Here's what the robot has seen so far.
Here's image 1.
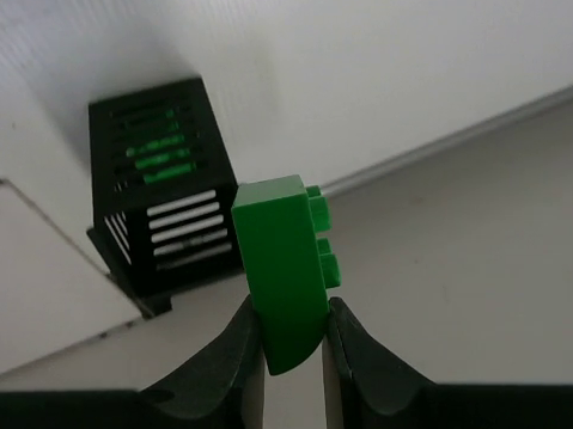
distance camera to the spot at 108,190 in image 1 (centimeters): 24.9
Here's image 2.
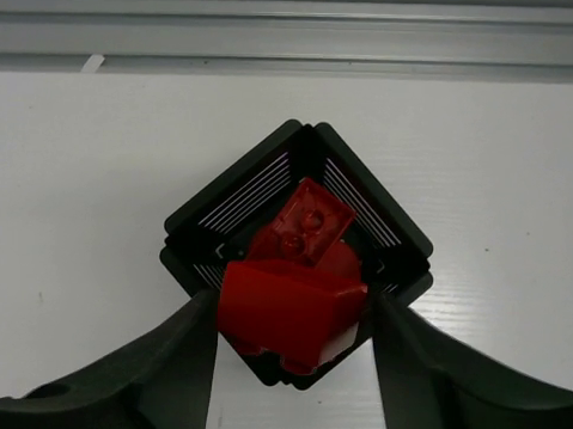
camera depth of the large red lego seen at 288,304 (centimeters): 14.2
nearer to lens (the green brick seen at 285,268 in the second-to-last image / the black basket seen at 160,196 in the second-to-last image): green brick
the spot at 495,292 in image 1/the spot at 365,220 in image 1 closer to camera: spot at 495,292 in image 1
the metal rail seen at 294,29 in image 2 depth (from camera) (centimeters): 32.2
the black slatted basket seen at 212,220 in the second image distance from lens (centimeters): 21.2
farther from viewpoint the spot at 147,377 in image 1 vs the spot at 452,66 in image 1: spot at 147,377 in image 1
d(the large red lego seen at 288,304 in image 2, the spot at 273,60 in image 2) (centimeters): 22.0
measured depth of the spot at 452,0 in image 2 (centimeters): 32.7
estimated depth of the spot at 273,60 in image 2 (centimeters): 31.9
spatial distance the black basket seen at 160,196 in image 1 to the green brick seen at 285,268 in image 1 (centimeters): 14.1
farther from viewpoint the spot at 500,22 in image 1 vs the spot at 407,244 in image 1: spot at 407,244 in image 1
